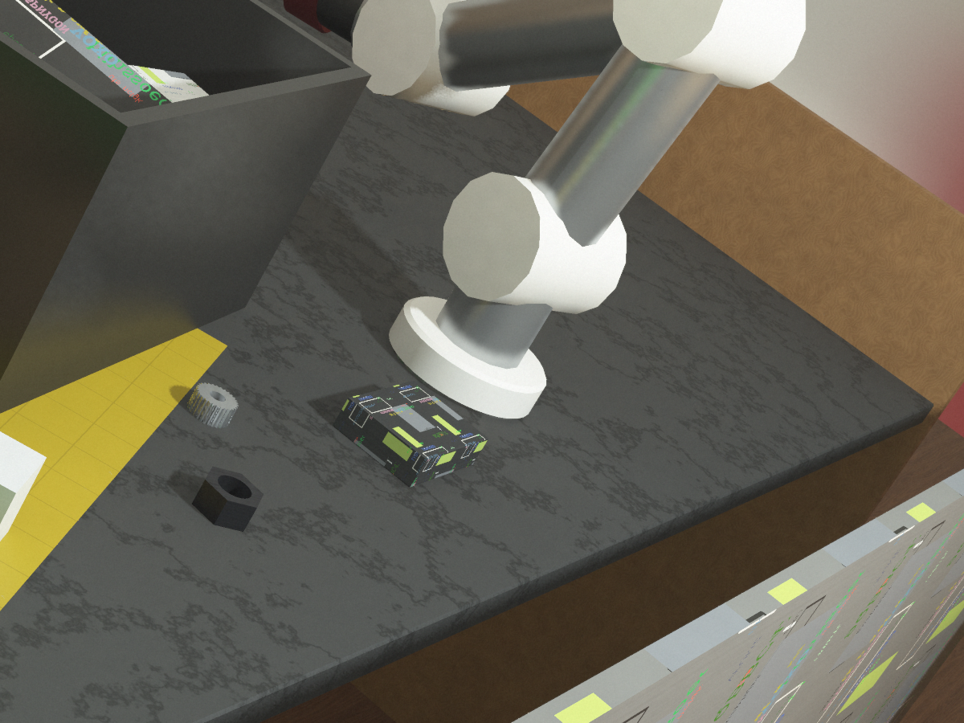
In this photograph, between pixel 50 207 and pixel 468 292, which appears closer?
pixel 50 207

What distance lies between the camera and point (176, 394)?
1478mm

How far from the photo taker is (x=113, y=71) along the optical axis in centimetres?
139.7

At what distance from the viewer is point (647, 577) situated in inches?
105.88

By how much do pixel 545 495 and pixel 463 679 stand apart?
1.22 metres

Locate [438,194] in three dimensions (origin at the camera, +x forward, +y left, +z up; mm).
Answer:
(2198, 46, 178)

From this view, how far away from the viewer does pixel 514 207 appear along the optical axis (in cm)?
168.6

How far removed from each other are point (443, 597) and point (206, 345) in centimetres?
29.5

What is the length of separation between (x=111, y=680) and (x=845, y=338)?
5.097ft

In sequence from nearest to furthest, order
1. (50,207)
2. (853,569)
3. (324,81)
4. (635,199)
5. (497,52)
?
1. (50,207)
2. (853,569)
3. (324,81)
4. (497,52)
5. (635,199)

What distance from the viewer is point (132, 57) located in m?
1.65

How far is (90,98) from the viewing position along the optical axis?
1.24 metres

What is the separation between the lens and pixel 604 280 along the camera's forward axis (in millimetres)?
1742

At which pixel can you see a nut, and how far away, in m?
(227, 499), 1.339 m

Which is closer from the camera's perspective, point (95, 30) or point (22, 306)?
point (22, 306)

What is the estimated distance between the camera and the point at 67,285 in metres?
1.29

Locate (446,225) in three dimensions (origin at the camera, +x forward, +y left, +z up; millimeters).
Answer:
(1734, 30, 114)

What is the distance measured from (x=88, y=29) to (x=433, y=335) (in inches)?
14.75
